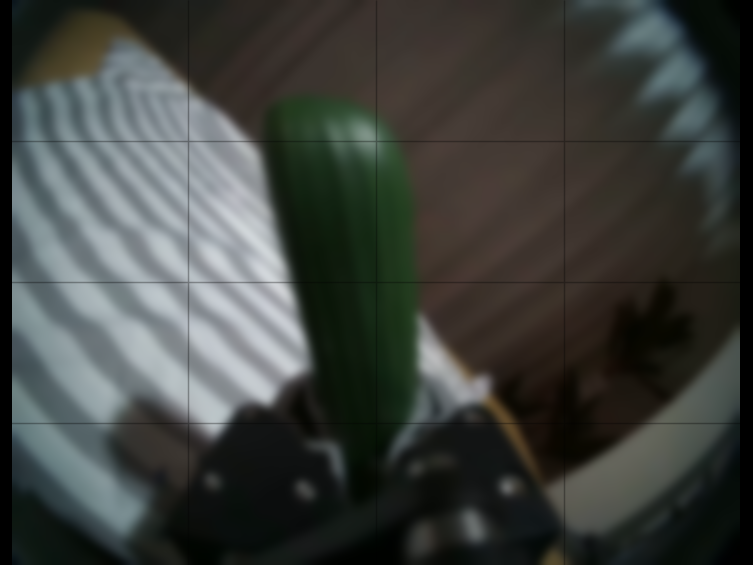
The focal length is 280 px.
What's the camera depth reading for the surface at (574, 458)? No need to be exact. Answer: Around 36 inches.
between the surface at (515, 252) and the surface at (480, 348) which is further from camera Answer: The surface at (480, 348).
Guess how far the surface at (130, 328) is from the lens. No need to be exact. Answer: Around 4 inches.
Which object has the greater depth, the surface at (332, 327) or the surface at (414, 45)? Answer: The surface at (414, 45).
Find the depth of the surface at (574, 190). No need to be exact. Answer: Around 38 inches.
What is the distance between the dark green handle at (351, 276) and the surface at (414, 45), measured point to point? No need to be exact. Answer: Around 42 inches.
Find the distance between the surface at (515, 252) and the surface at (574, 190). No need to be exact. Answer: Around 13 inches.
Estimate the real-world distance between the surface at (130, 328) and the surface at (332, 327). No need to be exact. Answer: Around 4 inches.
